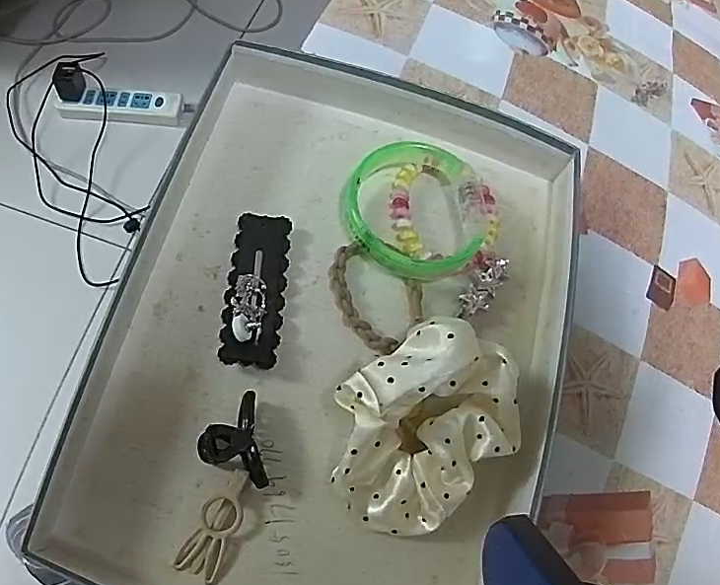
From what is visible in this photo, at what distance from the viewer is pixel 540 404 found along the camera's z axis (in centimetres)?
28.7

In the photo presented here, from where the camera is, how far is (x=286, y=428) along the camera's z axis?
10.94 inches

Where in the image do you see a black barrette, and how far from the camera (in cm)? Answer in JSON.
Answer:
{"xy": [255, 290], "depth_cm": 29.1}

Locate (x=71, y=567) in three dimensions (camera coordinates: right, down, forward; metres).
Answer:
(-0.119, 0.118, 0.219)

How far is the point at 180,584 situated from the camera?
24.3 cm

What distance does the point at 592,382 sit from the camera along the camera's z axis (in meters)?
0.325

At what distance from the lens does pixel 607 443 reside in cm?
31.5

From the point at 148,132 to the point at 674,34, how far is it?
82.3cm

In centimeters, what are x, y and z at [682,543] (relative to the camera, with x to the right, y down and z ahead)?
(19.8, 13.8, 30.2)

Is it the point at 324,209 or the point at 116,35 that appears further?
the point at 116,35

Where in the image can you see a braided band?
(362,300)

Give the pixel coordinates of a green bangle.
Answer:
[408, 210]

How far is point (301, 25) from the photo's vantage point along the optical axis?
1.115 m

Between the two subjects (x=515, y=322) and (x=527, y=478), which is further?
(x=515, y=322)

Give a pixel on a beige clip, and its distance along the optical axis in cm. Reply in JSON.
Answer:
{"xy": [209, 542], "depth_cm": 25.0}

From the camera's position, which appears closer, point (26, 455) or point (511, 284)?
point (511, 284)

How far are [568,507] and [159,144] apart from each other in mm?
882

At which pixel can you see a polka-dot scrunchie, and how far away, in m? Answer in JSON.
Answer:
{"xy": [428, 432], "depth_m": 0.261}

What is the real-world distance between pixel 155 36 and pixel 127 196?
365 millimetres

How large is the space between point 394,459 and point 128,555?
0.129 metres

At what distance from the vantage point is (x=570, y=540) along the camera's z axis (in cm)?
29.2

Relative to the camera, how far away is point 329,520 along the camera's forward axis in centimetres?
26.6
